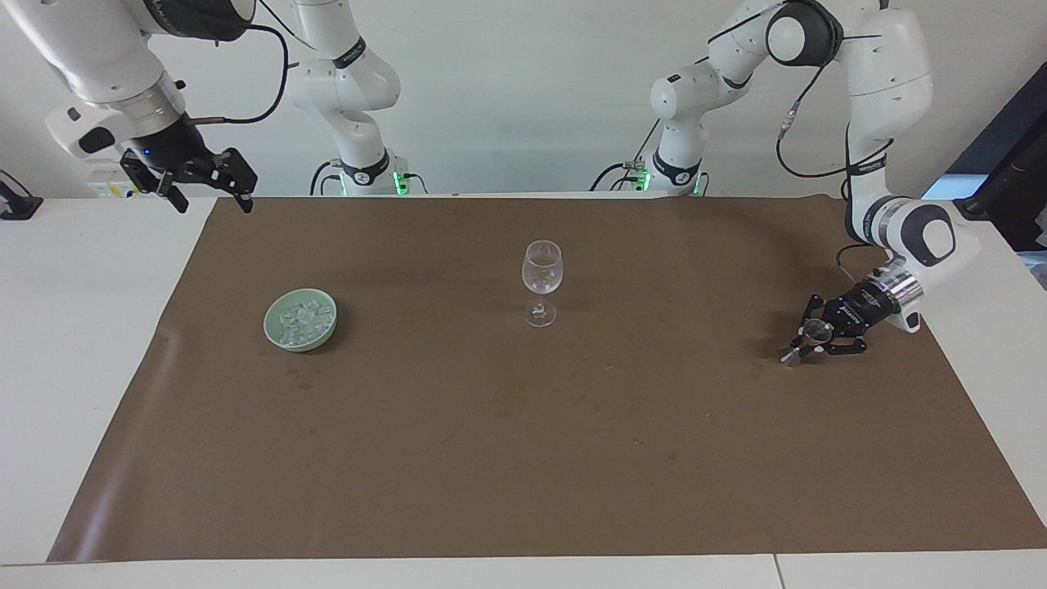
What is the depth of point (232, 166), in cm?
64.1
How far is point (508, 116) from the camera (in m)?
1.77
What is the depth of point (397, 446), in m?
0.88
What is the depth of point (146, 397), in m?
0.92
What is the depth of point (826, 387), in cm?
96.5
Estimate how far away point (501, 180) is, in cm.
201.0
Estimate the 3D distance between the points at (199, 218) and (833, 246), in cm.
149.6
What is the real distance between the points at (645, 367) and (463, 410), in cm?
36.2
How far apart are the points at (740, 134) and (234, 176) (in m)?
1.76
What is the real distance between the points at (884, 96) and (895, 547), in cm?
71.7
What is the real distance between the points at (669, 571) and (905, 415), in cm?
55.4
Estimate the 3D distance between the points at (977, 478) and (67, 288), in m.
1.79
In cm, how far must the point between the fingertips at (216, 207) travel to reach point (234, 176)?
10.1
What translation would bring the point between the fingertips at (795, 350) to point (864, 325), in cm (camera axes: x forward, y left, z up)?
-3.9, -10.5, 5.1
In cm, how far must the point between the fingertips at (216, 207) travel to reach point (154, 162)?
13.2
